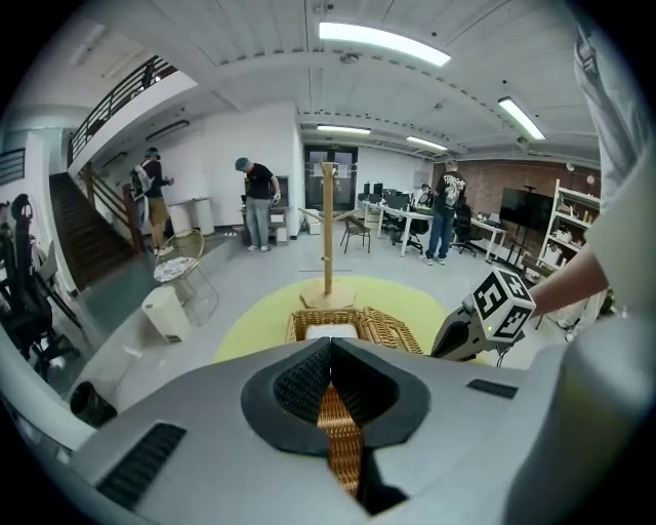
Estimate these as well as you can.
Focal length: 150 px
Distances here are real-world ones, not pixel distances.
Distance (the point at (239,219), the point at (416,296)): 3.5 metres
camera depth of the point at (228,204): 2.8 metres
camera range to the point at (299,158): 3.4 metres
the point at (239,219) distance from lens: 3.0 metres
